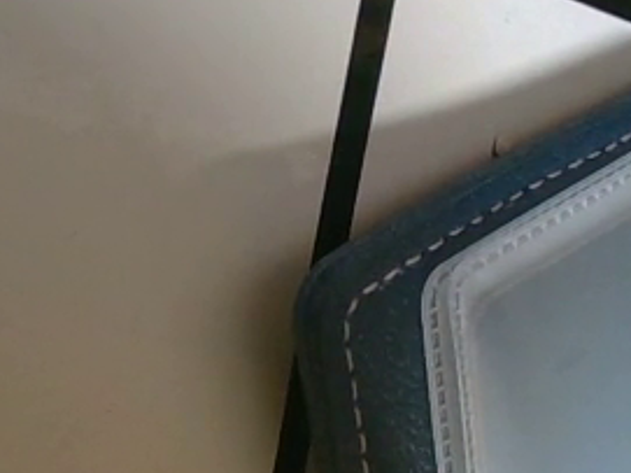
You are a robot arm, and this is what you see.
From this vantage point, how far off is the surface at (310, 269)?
83 millimetres
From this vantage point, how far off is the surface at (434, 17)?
86 millimetres
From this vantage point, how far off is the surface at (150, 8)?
69 millimetres
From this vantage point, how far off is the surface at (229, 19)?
73 millimetres
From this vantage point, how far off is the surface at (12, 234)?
66 millimetres
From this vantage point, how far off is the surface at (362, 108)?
83 millimetres
